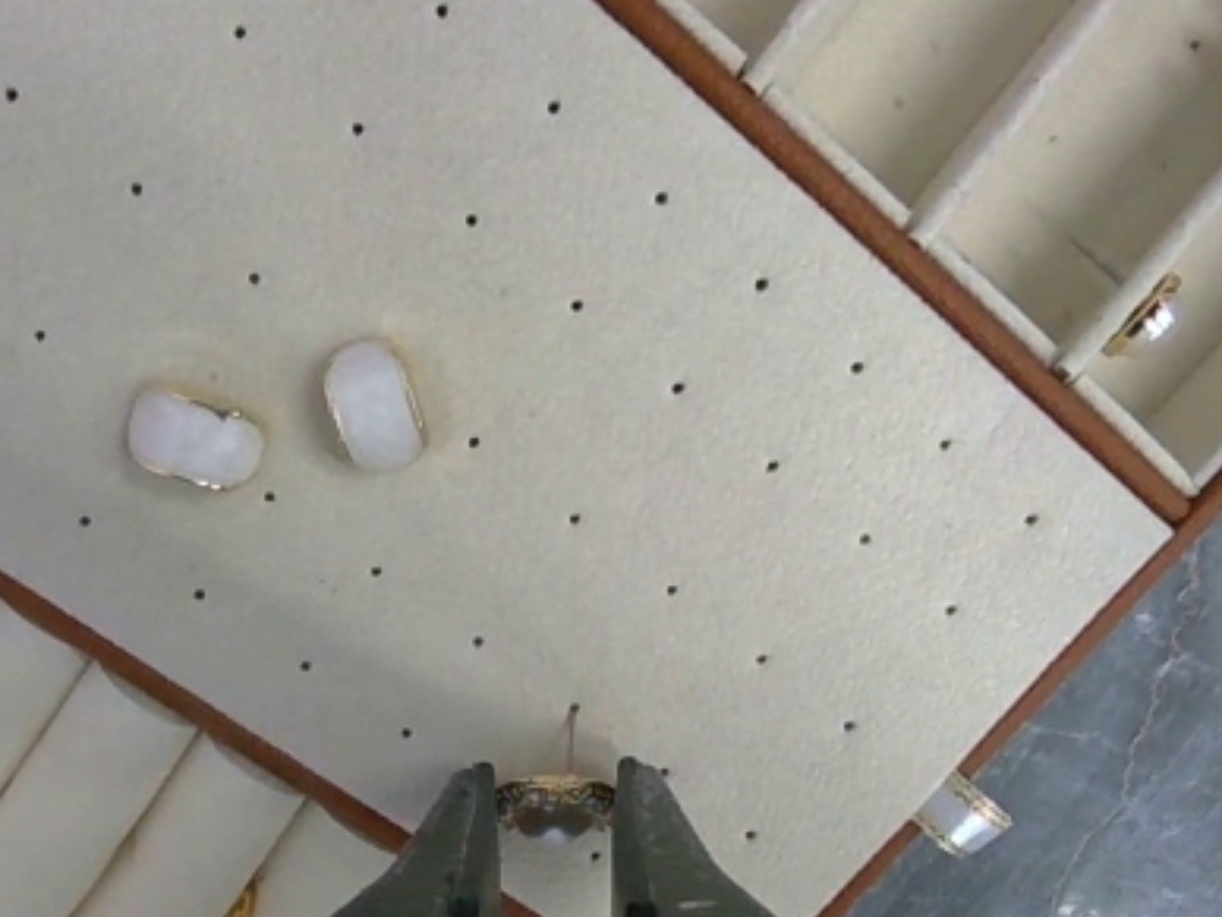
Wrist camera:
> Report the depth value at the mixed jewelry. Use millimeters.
Approx. 132 millimeters.
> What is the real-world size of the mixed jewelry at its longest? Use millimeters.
Approx. 14 millimeters.
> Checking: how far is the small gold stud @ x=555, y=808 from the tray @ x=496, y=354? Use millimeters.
Approx. 53 millimeters.
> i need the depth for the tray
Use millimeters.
Approx. 136 millimeters.
